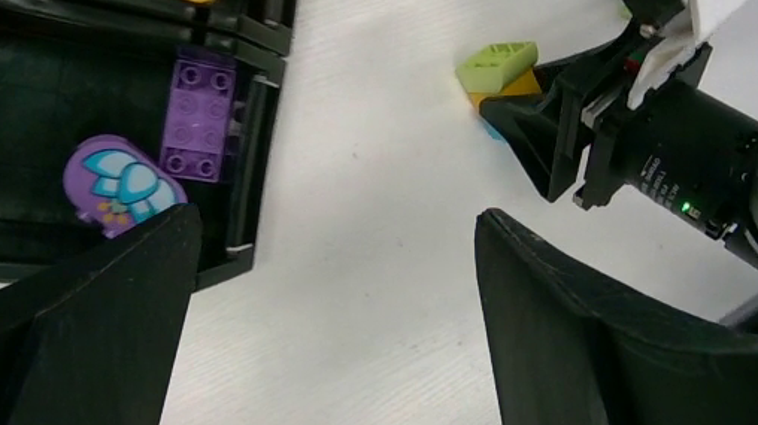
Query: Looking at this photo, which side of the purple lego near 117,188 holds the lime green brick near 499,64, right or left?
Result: right
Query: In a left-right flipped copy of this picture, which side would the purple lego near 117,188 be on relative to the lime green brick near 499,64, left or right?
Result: right
